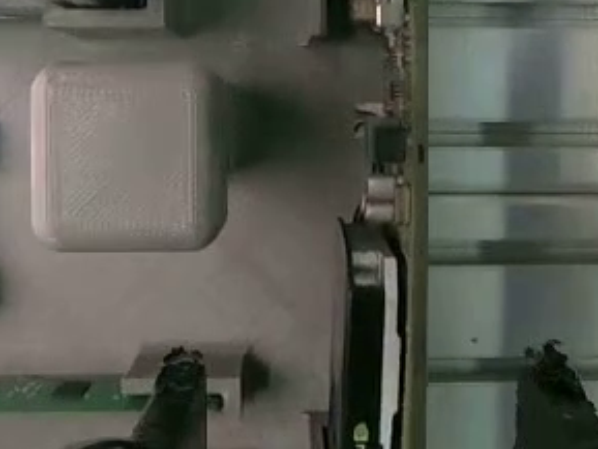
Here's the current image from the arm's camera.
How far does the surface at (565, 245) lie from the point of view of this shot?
27.3 cm
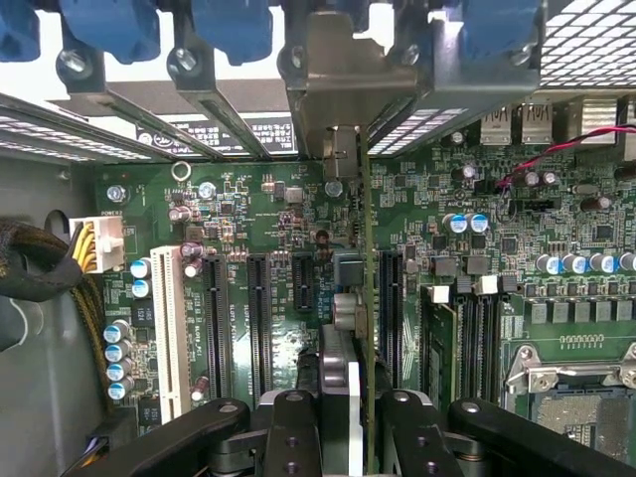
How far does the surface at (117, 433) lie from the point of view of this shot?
17.2 cm
